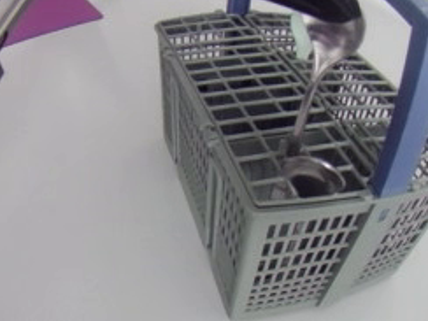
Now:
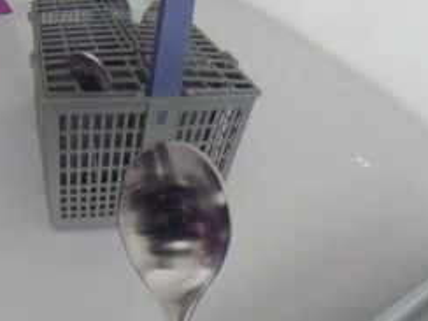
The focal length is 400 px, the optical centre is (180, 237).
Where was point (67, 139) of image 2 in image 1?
[272, 246]
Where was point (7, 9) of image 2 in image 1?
[97, 15]
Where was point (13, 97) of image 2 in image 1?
[138, 133]
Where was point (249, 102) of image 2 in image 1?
out of view
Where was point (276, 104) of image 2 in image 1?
hidden
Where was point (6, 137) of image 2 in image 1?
[144, 192]
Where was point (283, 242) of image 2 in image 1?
out of view
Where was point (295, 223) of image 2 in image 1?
out of view
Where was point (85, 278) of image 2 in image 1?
out of view
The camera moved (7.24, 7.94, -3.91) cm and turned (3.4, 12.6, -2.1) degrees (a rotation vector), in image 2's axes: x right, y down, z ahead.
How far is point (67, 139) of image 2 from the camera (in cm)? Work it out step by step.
In image 1: (272, 246)
Lens distortion: too large to triangulate
Estimated depth ≈ 24.0 cm
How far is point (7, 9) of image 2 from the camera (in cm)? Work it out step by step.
In image 1: (97, 15)
Lens distortion: too large to triangulate
Estimated depth ≈ 62.2 cm
